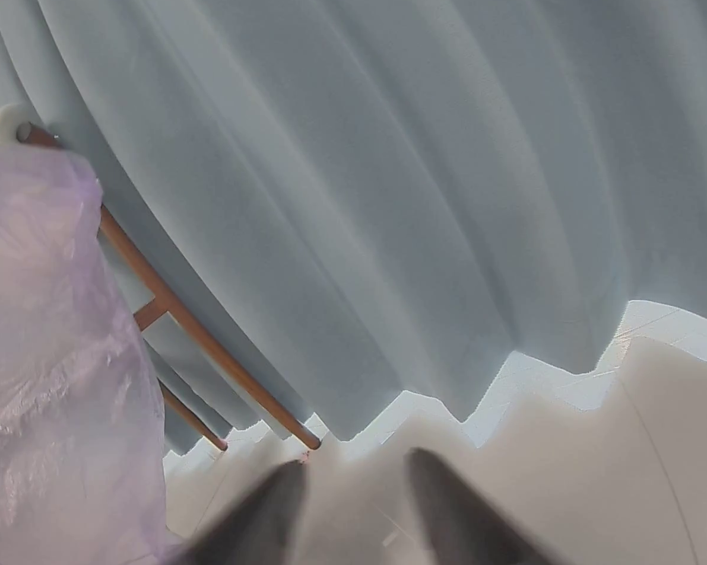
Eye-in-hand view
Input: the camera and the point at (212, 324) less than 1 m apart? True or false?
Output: True.
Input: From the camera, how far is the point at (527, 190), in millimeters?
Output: 248
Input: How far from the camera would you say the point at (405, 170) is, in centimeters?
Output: 33.8
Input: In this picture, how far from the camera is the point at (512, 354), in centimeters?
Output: 41.5
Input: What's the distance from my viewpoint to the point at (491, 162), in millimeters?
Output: 262
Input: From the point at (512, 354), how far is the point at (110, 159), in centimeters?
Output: 68.5
